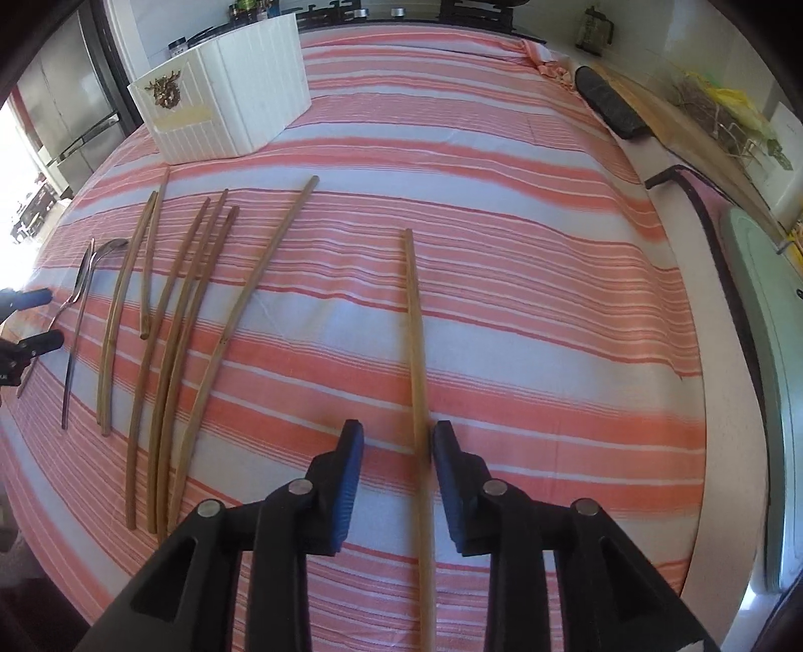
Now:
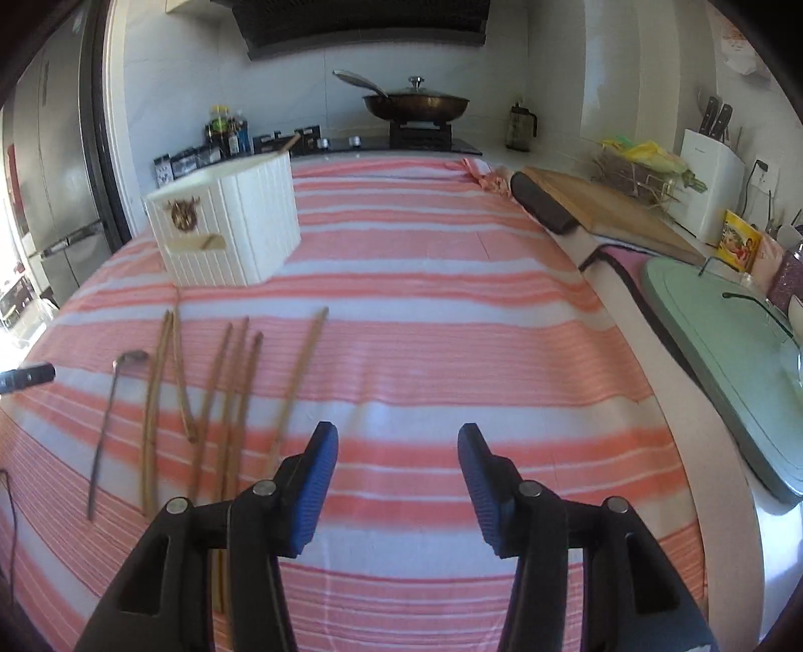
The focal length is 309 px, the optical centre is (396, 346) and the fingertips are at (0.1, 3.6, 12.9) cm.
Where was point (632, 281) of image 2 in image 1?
[709, 220]
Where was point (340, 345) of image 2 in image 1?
[321, 223]
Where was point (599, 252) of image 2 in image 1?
[673, 172]
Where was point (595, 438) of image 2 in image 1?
[618, 411]
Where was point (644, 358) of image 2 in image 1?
[700, 324]
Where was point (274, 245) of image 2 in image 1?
[271, 111]
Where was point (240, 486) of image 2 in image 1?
[182, 396]
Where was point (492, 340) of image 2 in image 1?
[517, 240]
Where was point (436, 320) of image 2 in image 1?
[451, 202]
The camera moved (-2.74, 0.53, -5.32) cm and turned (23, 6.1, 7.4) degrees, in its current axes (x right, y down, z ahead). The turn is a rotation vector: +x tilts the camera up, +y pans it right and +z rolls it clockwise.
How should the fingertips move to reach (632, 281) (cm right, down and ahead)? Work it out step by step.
Match in image 1: (709, 220)
Lens distortion: too large to triangulate
Estimated depth ≈ 20.2 cm
Right of the camera ≈ 20.2 cm
Down from the camera ≈ -5.6 cm
From the fingertips = (right, down, depth) − fingertips = (20.2, -5.6, 20.2) − (0.1, 3.6, 12.9) = (20.1, -9.2, 7.3) cm
Between the fingers? no
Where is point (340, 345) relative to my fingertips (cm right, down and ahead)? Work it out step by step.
Match in image 1: (321, 223)
Lens distortion: too large to triangulate
Estimated depth ≈ 23.7 cm
Right of the camera = (x − centre x) × depth / focal length = (340 − 396) × 23.7 / 309 = -4.3 cm
Down from the camera = (y − centre y) × depth / focal length = (345 − 346) × 23.7 / 309 = -0.1 cm
From the fingertips = (right, down, depth) − fingertips = (-4.3, -0.1, 23.7) − (0.1, 3.6, 12.9) = (-4.4, -3.7, 10.8) cm
Between the fingers? no
